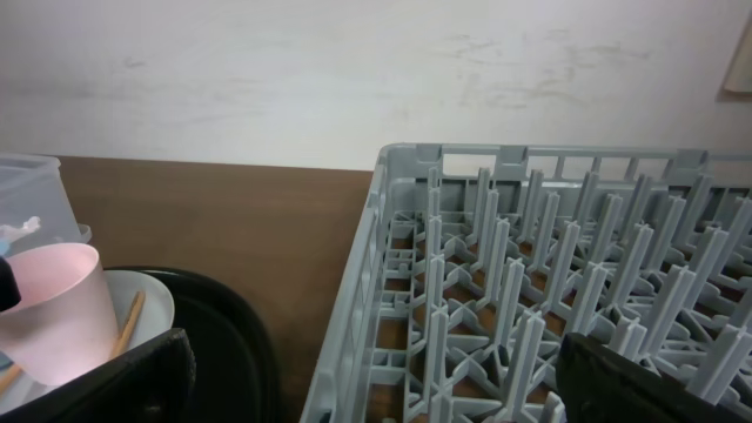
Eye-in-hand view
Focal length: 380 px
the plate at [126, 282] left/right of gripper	left
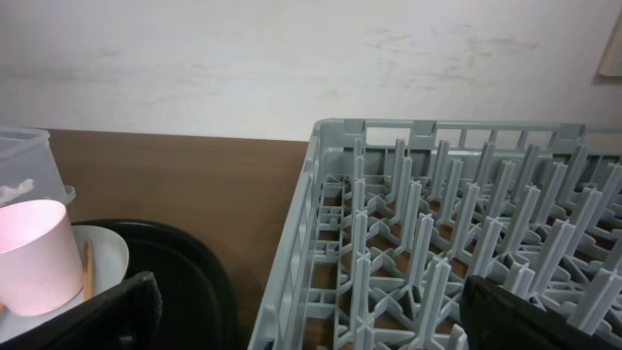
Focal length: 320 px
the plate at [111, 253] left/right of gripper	left
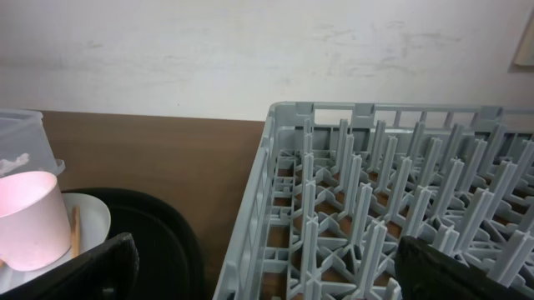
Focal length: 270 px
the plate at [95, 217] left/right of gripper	left
